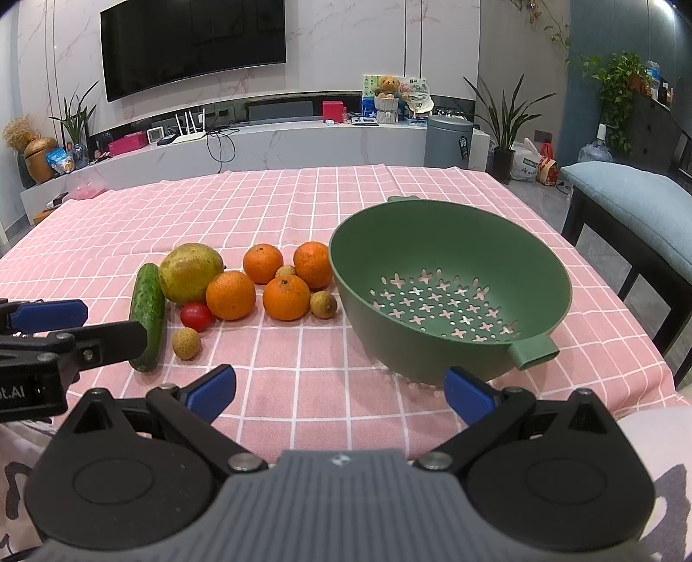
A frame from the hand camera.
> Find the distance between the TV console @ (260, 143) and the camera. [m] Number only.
1.69
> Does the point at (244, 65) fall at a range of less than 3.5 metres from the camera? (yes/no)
yes
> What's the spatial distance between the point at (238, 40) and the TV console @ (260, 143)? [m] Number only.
0.70
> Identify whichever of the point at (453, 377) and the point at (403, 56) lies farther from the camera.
point at (403, 56)
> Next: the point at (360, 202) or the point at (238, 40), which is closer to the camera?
point at (360, 202)
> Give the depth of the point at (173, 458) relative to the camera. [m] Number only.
0.05
